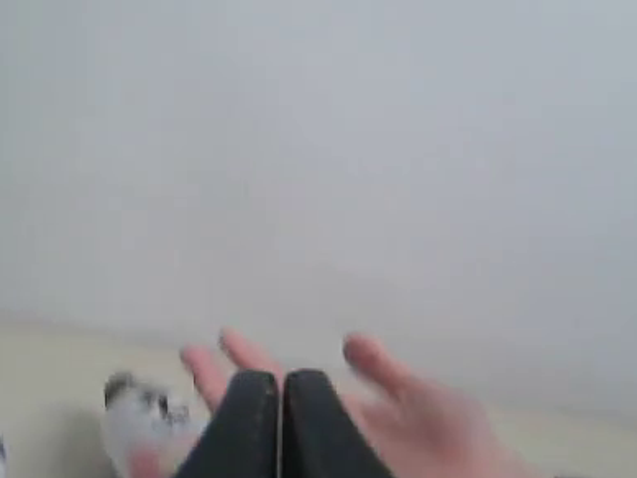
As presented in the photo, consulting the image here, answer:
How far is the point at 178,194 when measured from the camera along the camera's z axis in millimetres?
726

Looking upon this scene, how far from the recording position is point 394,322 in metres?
0.735

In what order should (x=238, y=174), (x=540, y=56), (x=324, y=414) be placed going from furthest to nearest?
1. (x=238, y=174)
2. (x=540, y=56)
3. (x=324, y=414)

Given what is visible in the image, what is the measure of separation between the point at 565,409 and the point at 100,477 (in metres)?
0.401

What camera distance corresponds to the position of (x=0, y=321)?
805 mm

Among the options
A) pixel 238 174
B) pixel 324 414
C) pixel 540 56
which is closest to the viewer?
pixel 324 414

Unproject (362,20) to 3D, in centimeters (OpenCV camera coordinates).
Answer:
(3.5, -17.4, 64.0)

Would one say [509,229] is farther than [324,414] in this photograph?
Yes

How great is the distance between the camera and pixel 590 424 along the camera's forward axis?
72.7cm

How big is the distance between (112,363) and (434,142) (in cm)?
35.8

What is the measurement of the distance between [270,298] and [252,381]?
638mm

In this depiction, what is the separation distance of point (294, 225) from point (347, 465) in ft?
2.067

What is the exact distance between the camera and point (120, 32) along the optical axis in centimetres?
67.5

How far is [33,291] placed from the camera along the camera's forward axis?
2.568 ft

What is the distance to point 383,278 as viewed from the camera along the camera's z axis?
0.722 m

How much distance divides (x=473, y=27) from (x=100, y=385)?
43.9cm

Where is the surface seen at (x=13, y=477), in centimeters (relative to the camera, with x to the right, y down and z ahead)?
(-22.4, 17.4, 59.5)

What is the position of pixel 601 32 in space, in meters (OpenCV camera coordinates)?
(0.212, -0.155, 0.616)

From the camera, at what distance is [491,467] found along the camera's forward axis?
1.201 ft

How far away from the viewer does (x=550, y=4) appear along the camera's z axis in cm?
61.4

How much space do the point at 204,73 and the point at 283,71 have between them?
6.9cm

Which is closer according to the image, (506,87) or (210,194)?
(506,87)
